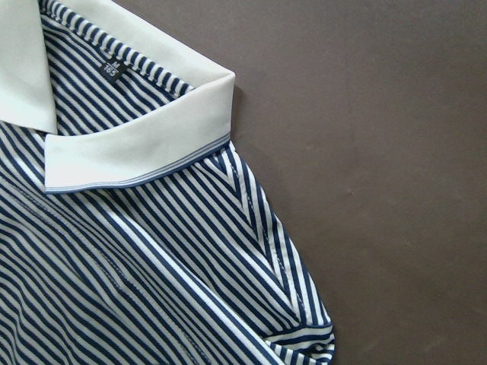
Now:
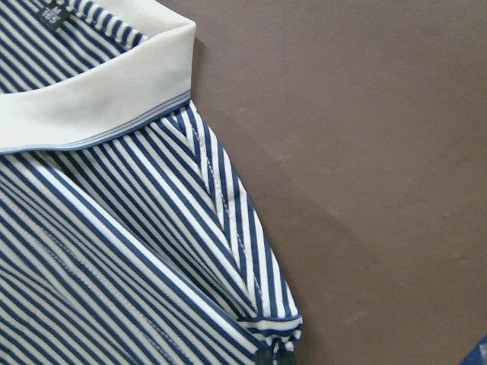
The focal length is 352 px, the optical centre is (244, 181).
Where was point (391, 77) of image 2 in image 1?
[454, 110]
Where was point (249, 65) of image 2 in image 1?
[315, 105]
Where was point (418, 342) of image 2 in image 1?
out of view
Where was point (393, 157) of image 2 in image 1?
[461, 187]
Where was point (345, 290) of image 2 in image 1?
[421, 318]
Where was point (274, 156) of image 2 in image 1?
[343, 189]
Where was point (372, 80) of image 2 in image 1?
[435, 113]
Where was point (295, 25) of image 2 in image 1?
[357, 66]
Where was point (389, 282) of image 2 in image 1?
[465, 310]
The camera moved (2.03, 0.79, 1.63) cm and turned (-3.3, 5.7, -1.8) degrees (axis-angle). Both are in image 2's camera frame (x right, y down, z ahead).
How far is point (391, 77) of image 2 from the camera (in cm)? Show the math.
Same point in image 1: (454, 110)
Lens distortion: small
Without the rotation = (454, 110) rotated by (3.3, -5.7, 1.8) degrees = (414, 99)
Parallax in x = 414 - 391 = 23 px
Pixels from centre = 414 - 244 = 170 px
Depth = (focal length * move right - pixels from centre * move ahead) / parallax = (352 * 2.03 - 170 * 1.63) / 23 = (714.56 - 277.1) / 23 = 437.46 / 23 = 19.0 cm
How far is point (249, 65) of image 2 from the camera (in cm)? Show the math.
Same point in image 1: (315, 105)
Lens distortion: small
Without the rotation = (315, 105) rotated by (3.3, -5.7, 1.8) degrees = (283, 87)
Parallax in x = 283 - 249 = 34 px
Pixels from centre = 283 - 244 = 39 px
Depth = (focal length * move right - pixels from centre * move ahead) / parallax = (352 * 2.03 - 39 * 1.63) / 34 = (714.56 - 63.57) / 34 = 650.99 / 34 = 19.1 cm
